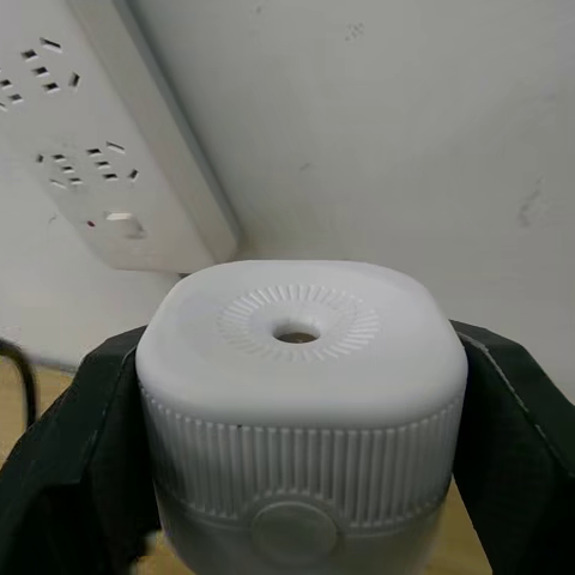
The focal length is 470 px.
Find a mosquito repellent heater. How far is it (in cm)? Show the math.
Location: (303, 382)
Opposite edges: (146, 418), (459, 418)
Apparent size = 459 − 146 = 313 px
Physical size ≈ 4.8 cm
Distance from the camera = focal length × physical size ÷ apparent size = 470 × 4.8 ÷ 313 = 7.2 cm
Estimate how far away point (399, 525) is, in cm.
7.0
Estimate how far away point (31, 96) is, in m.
0.19
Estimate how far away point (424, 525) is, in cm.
7.3
